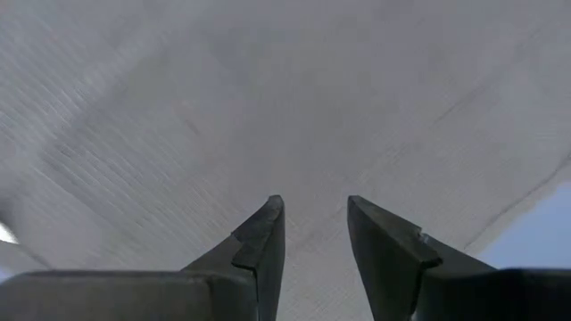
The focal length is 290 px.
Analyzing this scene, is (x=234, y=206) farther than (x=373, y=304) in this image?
Yes

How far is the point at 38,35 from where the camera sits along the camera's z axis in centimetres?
12.2

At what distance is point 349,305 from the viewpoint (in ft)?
0.612

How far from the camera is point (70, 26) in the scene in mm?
124

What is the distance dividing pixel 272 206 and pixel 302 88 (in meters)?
0.078

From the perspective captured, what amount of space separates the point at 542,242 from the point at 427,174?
11.6cm

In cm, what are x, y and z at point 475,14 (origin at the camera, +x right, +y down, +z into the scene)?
(10.4, -8.3, 15.9)

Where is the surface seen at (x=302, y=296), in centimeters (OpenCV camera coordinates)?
(0.9, 8.2, 17.8)

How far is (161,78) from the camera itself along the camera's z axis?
136 mm

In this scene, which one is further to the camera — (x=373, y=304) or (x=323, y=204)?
(x=323, y=204)

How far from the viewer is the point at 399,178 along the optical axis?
173 mm

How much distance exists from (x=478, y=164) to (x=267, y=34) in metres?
0.152

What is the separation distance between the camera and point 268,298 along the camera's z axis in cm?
7.6

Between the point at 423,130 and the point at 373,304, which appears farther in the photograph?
the point at 423,130

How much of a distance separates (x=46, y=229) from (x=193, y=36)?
118 millimetres

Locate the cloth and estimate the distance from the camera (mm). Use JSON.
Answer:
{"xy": [314, 214], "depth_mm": 167}

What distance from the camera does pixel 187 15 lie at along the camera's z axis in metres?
0.132

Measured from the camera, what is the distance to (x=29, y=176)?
133 millimetres
